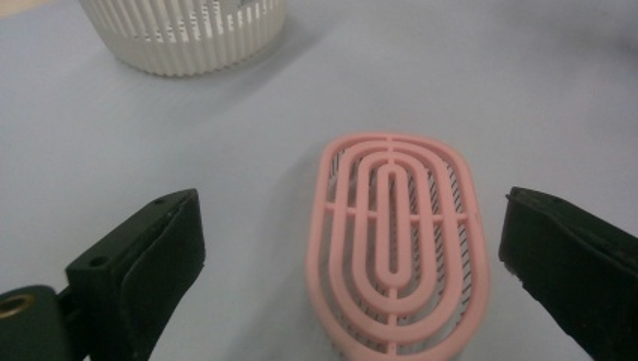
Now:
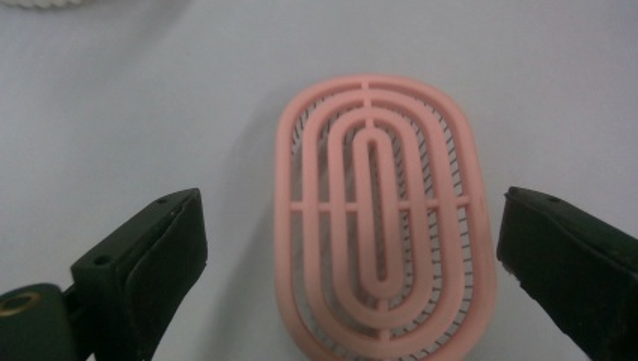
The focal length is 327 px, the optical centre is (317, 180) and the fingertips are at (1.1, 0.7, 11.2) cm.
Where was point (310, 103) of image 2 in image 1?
[346, 145]
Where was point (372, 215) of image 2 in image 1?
[388, 224]
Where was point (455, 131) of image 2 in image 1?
[456, 170]
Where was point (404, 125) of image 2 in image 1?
[417, 165]
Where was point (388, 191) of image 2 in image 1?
[402, 206]
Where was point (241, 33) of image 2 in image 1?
[300, 104]
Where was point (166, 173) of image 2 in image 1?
[224, 191]
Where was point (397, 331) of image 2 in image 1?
[403, 319]
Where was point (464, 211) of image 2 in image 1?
[463, 226]
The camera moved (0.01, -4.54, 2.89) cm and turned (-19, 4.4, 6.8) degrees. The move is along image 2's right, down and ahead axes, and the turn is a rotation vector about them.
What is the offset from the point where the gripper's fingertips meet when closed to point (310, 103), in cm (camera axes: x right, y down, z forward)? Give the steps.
Match in image 1: (346, 145)
Lens distortion: small
With the camera's turn undone = (346, 145) rotated by (19, -4.4, -6.8) degrees = (311, 25)
Shift in y = 25 − 103 = -78 px
Pixels from centre = 25 − 180 = -155 px
Depth = (focal length × move down − pixels from centre × move ahead) ÷ shift = (327 × (-4.54) − (-155) × 2.89) ÷ (-78) = (-1484.58 − (-447.95)) ÷ (-78) = -1036.63 ÷ (-78) = 13.3 cm
Right of the camera = (x − centre x) × depth ÷ focal length = (310 − 317) × 13.3 ÷ 327 = -0.3 cm
Down from the camera = (y − centre y) × depth ÷ focal length = (103 − 180) × 13.3 ÷ 327 = -3.1 cm
From the fingertips = (right, down, depth) − fingertips = (-0.3, -3.1, 13.3) − (1.1, 0.7, 11.2) = (-1.4, -3.8, 2.1) cm
If I closed now, would that point be between the fingertips? no
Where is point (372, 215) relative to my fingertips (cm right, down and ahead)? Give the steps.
Match in image 1: (388, 224)
Lens distortion: small
With the camera's turn undone = (388, 224) rotated by (19, -4.4, -6.8) degrees = (361, 107)
Shift in y = 107 − 215 = -108 px
Pixels from centre = 107 − 180 = -73 px
Depth = (focal length × move down − pixels from centre × move ahead) ÷ shift = (327 × (-4.54) − (-73) × 2.89) ÷ (-108) = (-1484.58 − (-210.97)) ÷ (-108) = -1273.61 ÷ (-108) = 11.8 cm
Right of the camera = (x − centre x) × depth ÷ focal length = (372 − 317) × 11.8 ÷ 327 = 2.0 cm
Down from the camera = (y − centre y) × depth ÷ focal length = (215 − 180) × 11.8 ÷ 327 = 1.3 cm
From the fingertips = (right, down, depth) − fingertips = (2.0, 1.3, 11.8) − (1.1, 0.7, 11.2) = (0.9, 0.6, 0.6) cm
If I closed now, would that point be between the fingertips? yes
